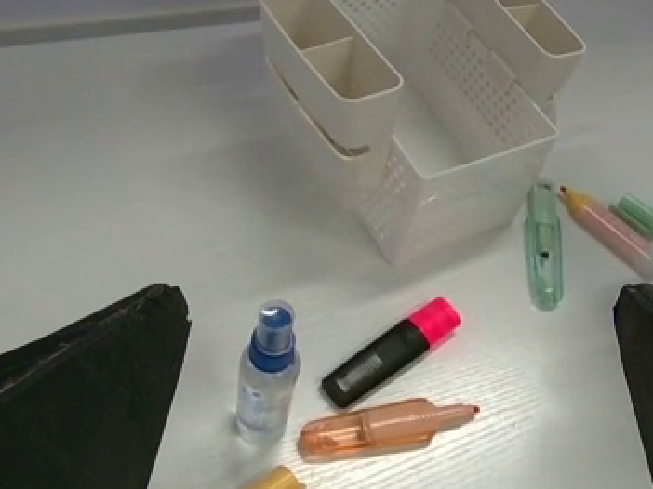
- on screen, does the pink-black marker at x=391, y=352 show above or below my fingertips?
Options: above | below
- below
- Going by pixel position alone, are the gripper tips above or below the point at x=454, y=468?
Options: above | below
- above
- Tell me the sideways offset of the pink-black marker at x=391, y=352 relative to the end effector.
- 1.7 centimetres left
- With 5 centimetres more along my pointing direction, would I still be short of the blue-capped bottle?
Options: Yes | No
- Yes
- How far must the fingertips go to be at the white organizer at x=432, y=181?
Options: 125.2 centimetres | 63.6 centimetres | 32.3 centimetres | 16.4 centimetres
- 32.3 centimetres
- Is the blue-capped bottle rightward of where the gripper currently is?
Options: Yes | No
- No
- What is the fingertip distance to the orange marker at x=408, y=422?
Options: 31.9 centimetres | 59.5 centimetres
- 31.9 centimetres
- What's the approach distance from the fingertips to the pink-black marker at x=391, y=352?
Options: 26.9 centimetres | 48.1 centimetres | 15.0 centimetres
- 15.0 centimetres
